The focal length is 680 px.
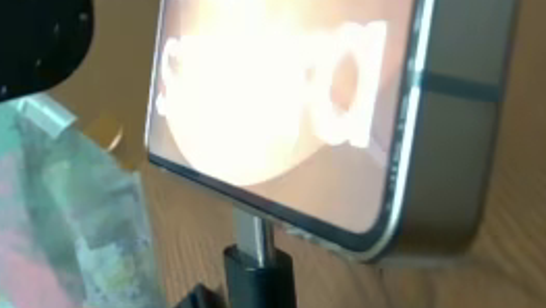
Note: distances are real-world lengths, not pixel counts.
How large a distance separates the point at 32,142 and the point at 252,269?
83.3 centimetres

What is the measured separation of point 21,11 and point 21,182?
2.349ft

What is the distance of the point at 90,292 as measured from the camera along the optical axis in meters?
0.971

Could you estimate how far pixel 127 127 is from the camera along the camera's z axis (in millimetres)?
856

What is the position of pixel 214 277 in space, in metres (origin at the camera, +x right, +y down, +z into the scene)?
(-0.053, 0.112, 0.600)

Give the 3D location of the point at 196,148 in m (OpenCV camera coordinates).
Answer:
(-0.011, -0.001, 0.092)

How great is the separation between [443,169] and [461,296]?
0.380 metres

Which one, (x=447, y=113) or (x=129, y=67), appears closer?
(x=447, y=113)

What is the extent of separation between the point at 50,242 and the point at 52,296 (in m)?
0.093

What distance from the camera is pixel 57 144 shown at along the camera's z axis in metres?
0.872

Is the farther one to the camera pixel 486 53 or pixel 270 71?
pixel 270 71

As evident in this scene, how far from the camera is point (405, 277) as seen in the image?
44.6 cm

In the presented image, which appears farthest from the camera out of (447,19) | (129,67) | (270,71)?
(129,67)

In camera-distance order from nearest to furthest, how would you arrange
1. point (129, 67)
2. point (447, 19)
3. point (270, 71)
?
1. point (447, 19)
2. point (270, 71)
3. point (129, 67)

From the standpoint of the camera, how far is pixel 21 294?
951 mm

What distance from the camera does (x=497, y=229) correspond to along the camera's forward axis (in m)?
0.420

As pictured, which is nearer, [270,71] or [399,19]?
[399,19]

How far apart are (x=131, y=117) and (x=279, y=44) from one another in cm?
80.1

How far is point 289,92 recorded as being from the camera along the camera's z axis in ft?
0.220

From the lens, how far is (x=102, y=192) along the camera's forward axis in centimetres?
91.1

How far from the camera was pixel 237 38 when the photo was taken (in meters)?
0.081

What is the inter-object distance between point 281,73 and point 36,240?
92.3 centimetres

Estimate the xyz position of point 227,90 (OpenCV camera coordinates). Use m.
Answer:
(-0.006, -0.008, 0.083)
